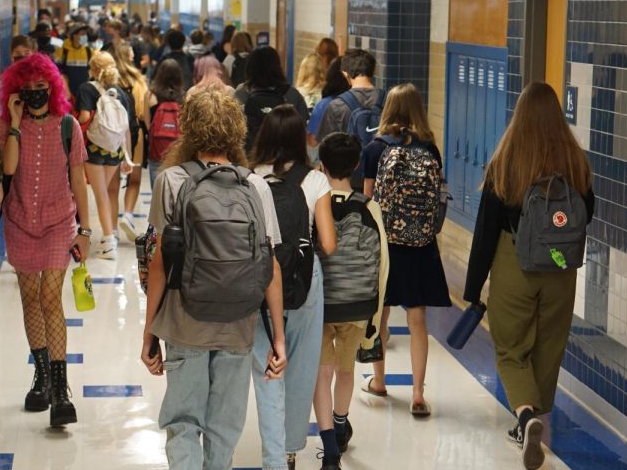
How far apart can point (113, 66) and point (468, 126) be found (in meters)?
2.72

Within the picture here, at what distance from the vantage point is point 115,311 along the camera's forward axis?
797cm

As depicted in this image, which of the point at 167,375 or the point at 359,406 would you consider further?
the point at 359,406

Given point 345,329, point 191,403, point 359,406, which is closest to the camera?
point 191,403

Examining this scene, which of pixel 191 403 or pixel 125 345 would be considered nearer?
pixel 191 403

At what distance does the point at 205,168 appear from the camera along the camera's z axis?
4.01 meters

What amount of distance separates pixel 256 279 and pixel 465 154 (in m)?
5.80

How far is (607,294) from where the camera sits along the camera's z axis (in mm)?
5866

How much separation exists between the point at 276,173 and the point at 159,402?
1.87m

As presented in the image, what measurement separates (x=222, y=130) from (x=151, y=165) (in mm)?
5647

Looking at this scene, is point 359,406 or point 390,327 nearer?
point 359,406

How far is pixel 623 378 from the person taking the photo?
5642 mm

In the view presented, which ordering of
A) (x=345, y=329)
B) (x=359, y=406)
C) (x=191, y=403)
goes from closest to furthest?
(x=191, y=403), (x=345, y=329), (x=359, y=406)

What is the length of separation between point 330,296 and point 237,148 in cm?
96

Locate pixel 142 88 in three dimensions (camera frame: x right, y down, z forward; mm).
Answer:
(-1414, -1212, 10427)

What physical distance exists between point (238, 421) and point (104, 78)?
5.92 m

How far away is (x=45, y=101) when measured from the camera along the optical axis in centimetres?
543

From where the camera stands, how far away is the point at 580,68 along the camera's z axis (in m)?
6.24

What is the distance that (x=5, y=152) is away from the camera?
538 cm

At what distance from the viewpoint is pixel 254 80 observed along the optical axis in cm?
781

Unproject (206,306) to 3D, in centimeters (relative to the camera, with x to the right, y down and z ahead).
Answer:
(-33, 22, 386)

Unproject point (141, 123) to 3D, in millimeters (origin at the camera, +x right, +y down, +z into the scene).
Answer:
(-1396, -905, 10235)

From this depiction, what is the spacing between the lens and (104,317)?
781 centimetres
